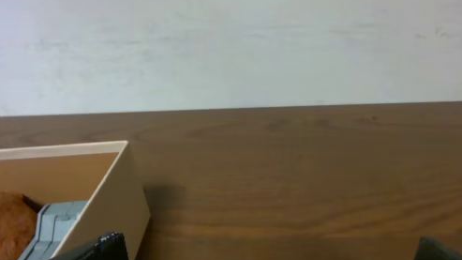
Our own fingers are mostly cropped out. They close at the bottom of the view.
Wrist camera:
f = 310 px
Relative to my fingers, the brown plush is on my left.
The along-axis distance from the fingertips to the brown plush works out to 133 millimeters.
